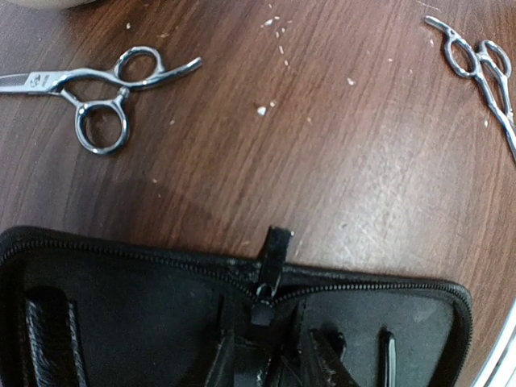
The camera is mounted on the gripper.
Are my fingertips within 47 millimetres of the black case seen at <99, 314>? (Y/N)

N

